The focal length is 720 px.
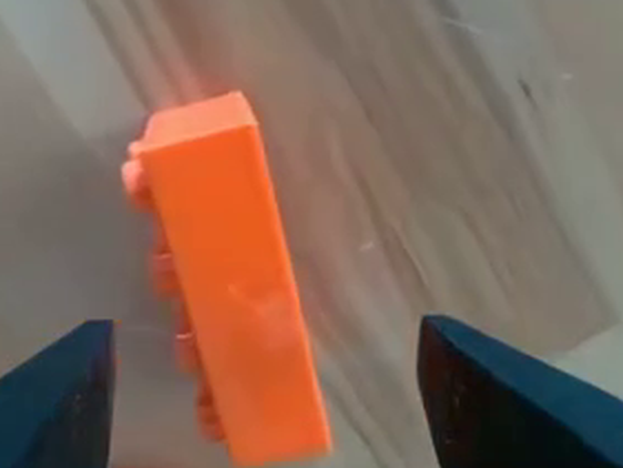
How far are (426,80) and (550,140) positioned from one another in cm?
3.1

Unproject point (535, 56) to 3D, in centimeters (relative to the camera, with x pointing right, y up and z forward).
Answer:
(4.5, 3.7, 15.5)

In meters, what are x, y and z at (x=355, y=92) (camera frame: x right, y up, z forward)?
(0.009, 0.029, 0.150)

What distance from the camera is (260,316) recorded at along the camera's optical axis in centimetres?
12.9

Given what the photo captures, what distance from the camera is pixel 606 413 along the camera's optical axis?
7.9 cm

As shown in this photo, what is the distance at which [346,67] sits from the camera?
5.84 inches

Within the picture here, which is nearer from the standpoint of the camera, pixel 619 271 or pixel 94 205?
pixel 94 205

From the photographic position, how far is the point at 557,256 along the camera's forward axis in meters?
0.17

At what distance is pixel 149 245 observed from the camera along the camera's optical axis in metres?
0.15

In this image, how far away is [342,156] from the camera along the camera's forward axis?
155mm

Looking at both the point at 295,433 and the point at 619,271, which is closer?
the point at 295,433

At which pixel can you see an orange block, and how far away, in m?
(233,276), 0.125 m

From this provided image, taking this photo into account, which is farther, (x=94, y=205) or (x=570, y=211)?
(x=570, y=211)

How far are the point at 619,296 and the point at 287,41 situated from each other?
0.10 metres

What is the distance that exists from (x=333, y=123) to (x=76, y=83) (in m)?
0.05

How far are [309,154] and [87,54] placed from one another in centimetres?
5.0

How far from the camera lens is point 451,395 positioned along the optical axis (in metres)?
0.10

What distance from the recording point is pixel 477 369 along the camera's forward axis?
0.297 feet
